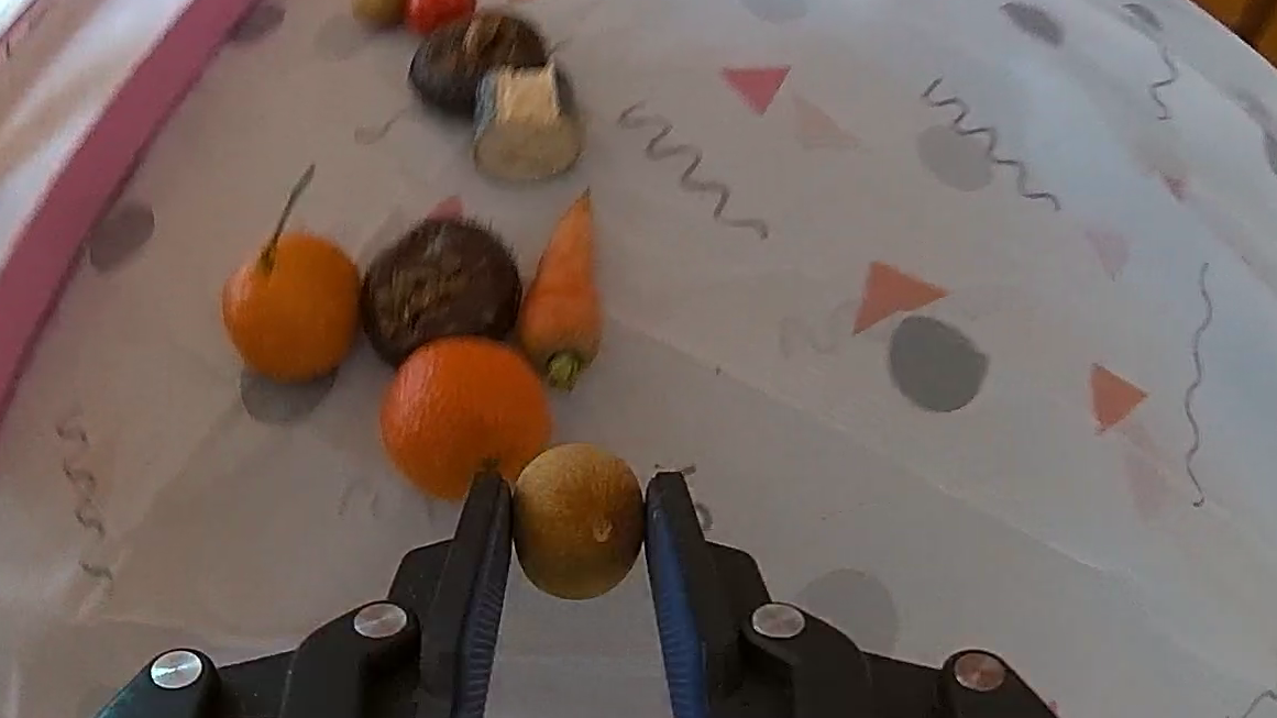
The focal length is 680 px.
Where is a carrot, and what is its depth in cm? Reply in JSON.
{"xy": [563, 289], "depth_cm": 17.6}
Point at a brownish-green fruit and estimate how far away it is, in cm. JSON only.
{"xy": [579, 533], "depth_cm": 10.6}
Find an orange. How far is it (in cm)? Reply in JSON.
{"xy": [465, 415], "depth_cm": 14.4}
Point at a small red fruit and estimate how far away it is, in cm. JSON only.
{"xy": [441, 0], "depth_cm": 23.4}
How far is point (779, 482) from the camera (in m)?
0.16
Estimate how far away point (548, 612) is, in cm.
15.1
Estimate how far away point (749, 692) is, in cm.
6.8
